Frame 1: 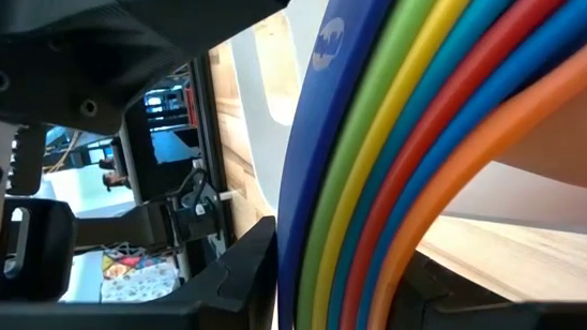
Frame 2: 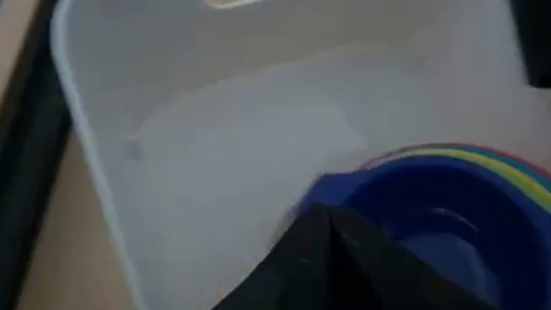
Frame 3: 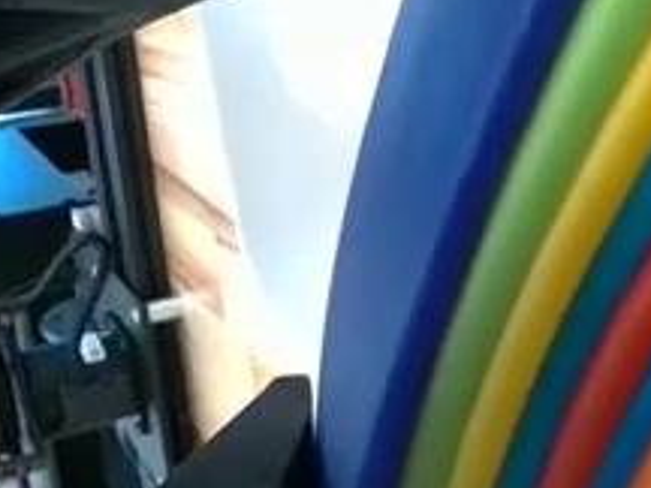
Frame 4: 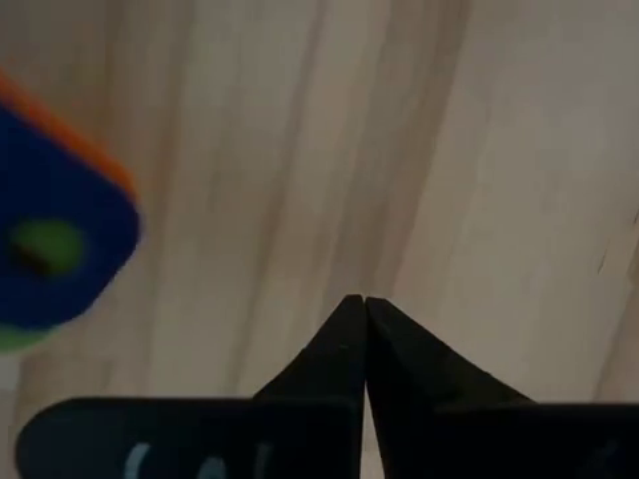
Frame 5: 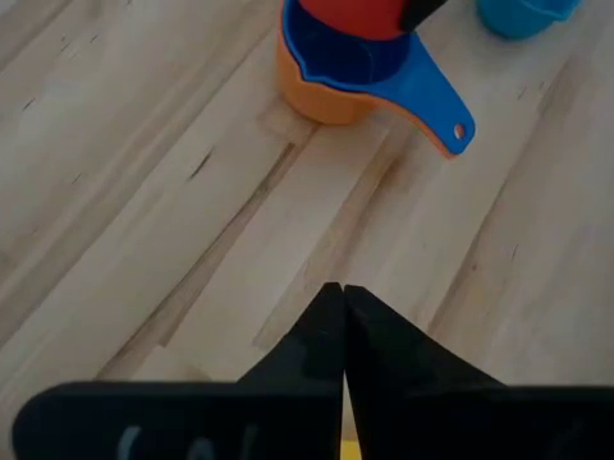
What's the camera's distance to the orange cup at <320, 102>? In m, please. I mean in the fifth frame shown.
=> 0.258 m
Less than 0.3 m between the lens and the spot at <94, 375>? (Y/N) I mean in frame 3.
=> N
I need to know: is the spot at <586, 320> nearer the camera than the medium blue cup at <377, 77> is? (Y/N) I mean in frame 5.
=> N
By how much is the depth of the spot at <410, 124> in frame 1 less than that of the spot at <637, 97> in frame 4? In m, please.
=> 0.104 m
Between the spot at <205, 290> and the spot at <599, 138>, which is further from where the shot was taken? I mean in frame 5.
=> the spot at <599, 138>
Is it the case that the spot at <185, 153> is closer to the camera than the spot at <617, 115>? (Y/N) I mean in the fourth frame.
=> Y
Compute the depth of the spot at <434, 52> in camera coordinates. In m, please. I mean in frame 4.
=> 0.145 m
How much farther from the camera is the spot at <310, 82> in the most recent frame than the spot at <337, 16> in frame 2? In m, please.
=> 0.031 m
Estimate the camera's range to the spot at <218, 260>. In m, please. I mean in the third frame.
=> 0.485 m
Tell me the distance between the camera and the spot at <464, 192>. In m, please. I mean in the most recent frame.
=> 0.301 m
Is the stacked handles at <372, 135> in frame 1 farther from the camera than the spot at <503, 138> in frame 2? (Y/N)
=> N
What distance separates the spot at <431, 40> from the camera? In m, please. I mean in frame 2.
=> 0.219 m
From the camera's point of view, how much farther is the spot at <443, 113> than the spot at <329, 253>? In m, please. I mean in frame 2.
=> 0.127 m
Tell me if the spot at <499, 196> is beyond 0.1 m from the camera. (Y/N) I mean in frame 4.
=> Y
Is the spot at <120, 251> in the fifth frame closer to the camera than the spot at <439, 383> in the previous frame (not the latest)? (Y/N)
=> N
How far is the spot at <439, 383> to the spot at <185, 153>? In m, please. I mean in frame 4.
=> 0.102 m
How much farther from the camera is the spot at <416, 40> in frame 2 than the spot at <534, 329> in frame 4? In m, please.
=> 0.042 m
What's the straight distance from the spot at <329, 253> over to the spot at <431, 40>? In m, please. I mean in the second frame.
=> 0.165 m
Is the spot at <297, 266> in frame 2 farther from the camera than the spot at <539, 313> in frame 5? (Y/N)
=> N
